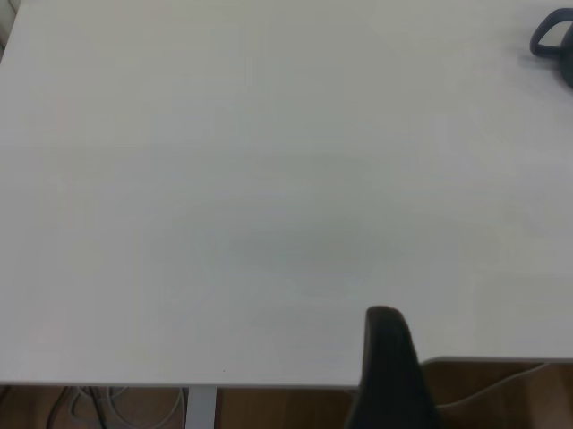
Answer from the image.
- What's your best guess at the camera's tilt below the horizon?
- 63°
